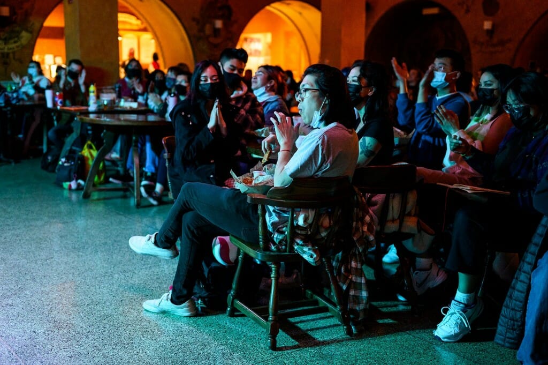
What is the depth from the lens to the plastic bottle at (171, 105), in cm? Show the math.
Edges: (173, 92), (169, 120)
True span across the view ≈ 28.2 cm
Apparent span = sqrt((173 - 169)^2 + (120 - 92)^2) = 28 px
Focal length ≈ 590 px
Distance from the camera = focal length * true span / apparent span = 590 * 28.2 / 28 = 594.2 cm
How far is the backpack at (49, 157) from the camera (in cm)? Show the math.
Edges: (54, 146), (45, 171)
True span across the view ≈ 32.2 cm
Apparent span = sqrt((54 - 45)^2 + (171 - 146)^2) = 27 px
Distance from the camera = focal length * true span / apparent span = 590 * 32.2 / 27 = 703.6 cm
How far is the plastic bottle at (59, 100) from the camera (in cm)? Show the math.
Edges: (58, 91), (59, 107)
True span across the view ≈ 19.1 cm
Apparent span = sqrt((59 - 58)^2 + (107 - 91)^2) = 16 px
Distance from the camera = focal length * true span / apparent span = 590 * 19.1 / 16 = 704.3 cm
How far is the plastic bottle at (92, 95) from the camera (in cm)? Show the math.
Edges: (93, 83), (92, 111)
True span across the view ≈ 30.2 cm
Apparent span = sqrt((93 - 92)^2 + (111 - 83)^2) = 28 px
Distance from the camera = focal length * true span / apparent span = 590 * 30.2 / 28 = 636.4 cm
